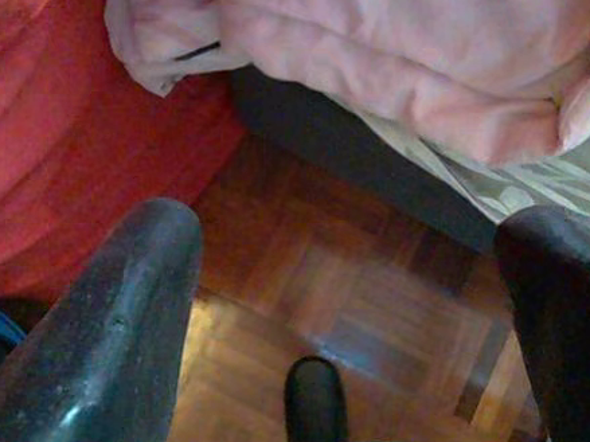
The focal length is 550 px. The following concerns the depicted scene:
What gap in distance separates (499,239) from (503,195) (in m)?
0.353

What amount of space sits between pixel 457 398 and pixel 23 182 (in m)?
0.541

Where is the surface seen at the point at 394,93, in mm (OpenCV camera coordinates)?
(60, -77, 325)

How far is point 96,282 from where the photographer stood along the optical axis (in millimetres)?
70

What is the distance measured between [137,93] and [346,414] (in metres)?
0.443

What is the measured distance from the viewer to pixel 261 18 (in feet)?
1.095

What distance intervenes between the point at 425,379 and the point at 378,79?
463mm

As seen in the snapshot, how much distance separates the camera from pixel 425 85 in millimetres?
313

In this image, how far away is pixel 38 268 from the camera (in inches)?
19.25

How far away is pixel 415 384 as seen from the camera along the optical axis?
67.4 centimetres

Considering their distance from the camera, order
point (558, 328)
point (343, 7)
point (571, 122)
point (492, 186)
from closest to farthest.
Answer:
point (558, 328) → point (571, 122) → point (343, 7) → point (492, 186)

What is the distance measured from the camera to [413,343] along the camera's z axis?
682 mm

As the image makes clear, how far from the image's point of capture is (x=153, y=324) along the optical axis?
72 millimetres

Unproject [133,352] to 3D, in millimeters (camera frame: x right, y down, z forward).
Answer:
(-19, 15, 65)

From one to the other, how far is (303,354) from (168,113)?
0.338 m

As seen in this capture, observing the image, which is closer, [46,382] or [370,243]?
[46,382]

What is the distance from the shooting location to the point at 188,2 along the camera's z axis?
14.57 inches

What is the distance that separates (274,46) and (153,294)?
11.52 inches

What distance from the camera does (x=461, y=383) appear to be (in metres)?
0.673

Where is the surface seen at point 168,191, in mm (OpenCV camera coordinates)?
(-142, -34, 616)

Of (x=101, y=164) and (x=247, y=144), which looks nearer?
(x=101, y=164)

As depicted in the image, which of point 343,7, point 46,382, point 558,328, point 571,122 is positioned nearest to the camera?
point 46,382
